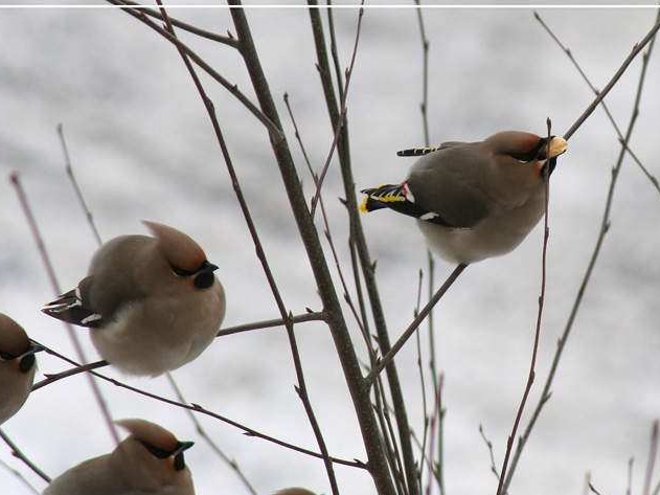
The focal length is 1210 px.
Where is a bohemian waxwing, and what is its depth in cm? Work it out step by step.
Location: (474, 194)
Edge pixels: (361, 210), (566, 148)
Size in the image = √((566 - 361)² + (210 - 148)²) = 214 px
Actual size ≈ 16.5 cm
Distance from the camera = focal length · actual size / size in the image = 1210 · 16.5 / 214 = 93.3 cm
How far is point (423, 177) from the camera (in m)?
0.965
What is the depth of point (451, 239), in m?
0.939
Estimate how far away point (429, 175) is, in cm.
96.2
